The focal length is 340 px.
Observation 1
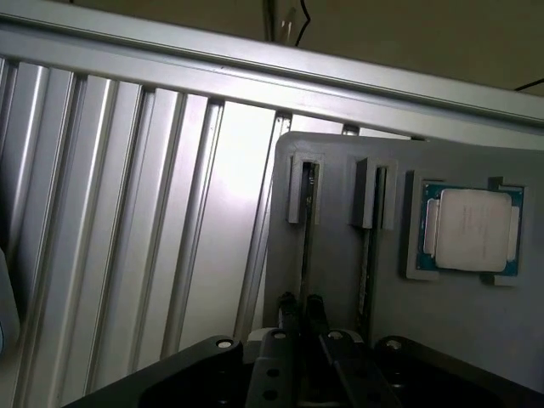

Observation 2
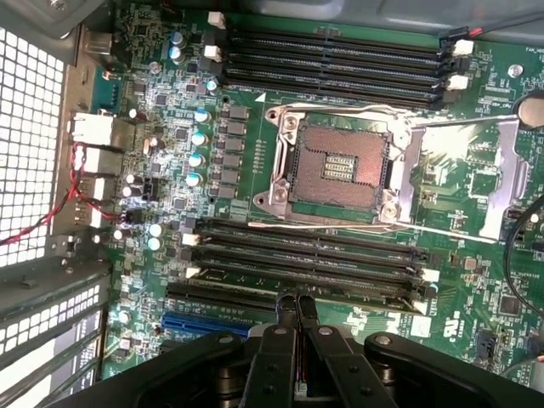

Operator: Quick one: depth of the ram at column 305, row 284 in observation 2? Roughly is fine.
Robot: 219 mm
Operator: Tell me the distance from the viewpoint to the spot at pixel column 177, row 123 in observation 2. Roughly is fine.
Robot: 223 mm
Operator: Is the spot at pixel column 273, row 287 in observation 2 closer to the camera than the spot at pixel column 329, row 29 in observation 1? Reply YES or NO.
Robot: YES
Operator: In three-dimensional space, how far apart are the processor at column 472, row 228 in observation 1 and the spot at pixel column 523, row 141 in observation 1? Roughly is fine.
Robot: 68 mm
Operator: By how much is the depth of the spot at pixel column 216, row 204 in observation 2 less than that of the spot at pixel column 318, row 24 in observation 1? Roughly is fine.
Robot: 804 mm
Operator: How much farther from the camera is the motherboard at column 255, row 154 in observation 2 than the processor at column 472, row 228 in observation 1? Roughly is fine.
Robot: 49 mm
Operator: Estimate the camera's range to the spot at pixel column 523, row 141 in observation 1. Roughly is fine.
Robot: 191 mm
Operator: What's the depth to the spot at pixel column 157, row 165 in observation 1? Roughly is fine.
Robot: 191 mm
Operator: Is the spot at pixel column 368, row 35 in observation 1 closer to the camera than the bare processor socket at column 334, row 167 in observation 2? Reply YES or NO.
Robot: NO
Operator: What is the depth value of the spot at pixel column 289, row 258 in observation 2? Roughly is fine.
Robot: 220 mm
